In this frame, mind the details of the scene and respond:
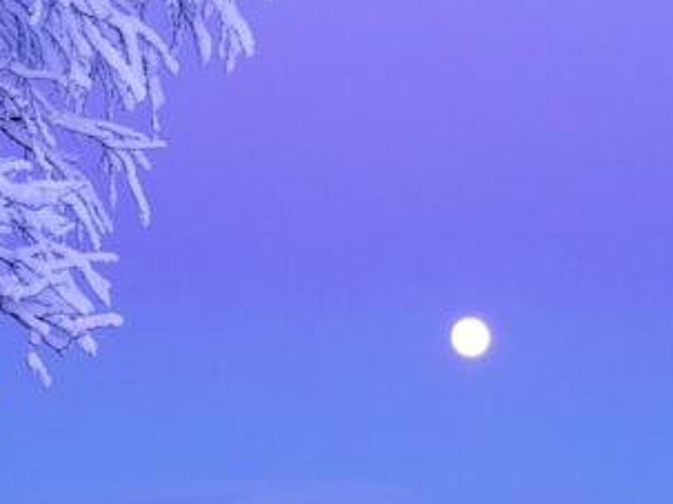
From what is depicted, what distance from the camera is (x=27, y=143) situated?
7090mm

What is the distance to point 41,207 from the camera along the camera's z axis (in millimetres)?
6406

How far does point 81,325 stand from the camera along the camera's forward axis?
6.58 meters

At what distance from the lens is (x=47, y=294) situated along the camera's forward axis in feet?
21.6

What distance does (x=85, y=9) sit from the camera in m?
6.72
